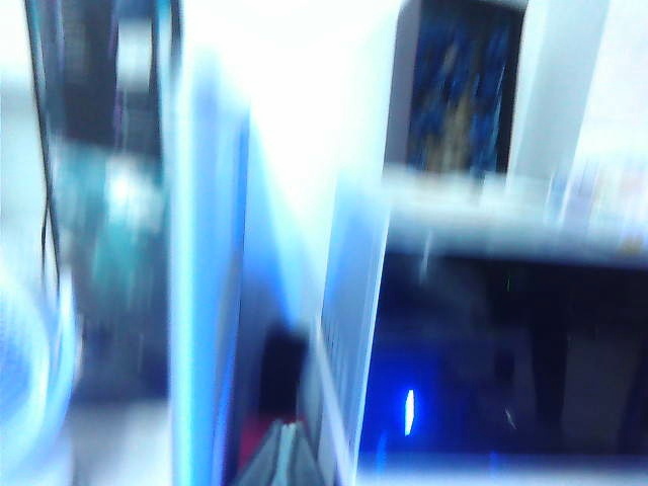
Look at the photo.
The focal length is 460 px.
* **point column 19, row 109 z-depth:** 33.1 inches
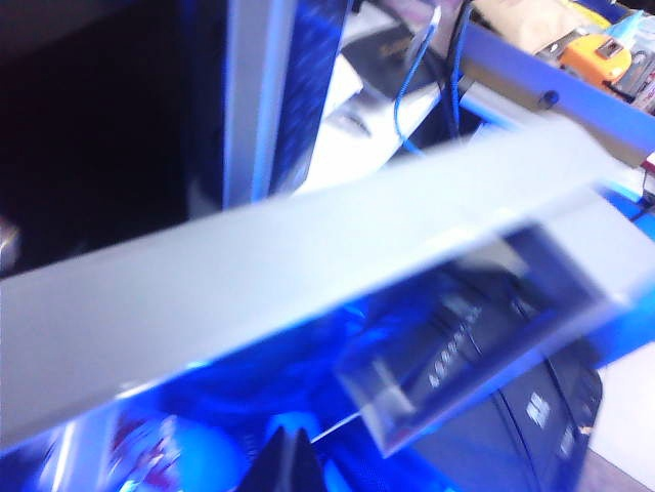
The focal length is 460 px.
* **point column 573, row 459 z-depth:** 25.6 inches
